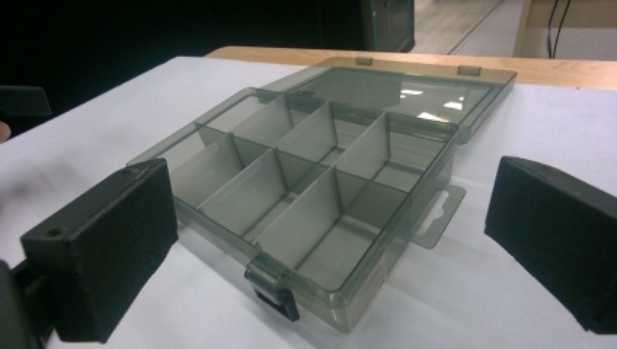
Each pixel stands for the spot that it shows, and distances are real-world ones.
point [261, 146] to point [443, 313] dist: 15cm
depth to point [223, 290]: 18cm
point [261, 146] depth estimate: 22cm
